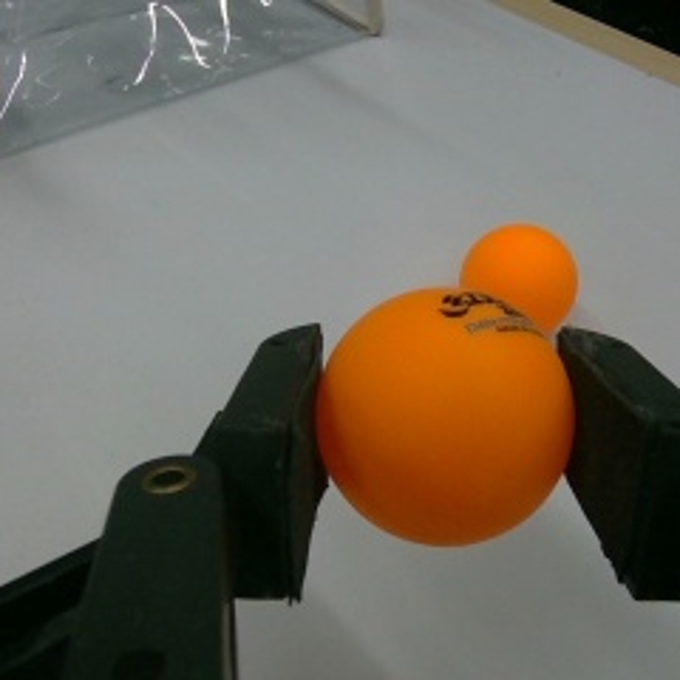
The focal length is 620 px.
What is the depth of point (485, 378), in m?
0.079
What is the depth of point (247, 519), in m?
0.074
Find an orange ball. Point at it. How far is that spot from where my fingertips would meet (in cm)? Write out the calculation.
Where the fingertips would meet: at (438, 386), depth ≈ 11.2 cm
Orange ball: at (443, 417), depth ≈ 7.8 cm
Forward = object depth - fingertip depth = 7.8 - 11.2 = -3.4 cm
Right of the fingertips ≈ -0.2 cm
Down from the fingertips ≈ 0.2 cm
Straight-line distance = √(forward² + right² + down²) = √((-3.4)² + (-0.2)² + 0.2²) = 3.4 cm
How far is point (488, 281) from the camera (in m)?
0.200
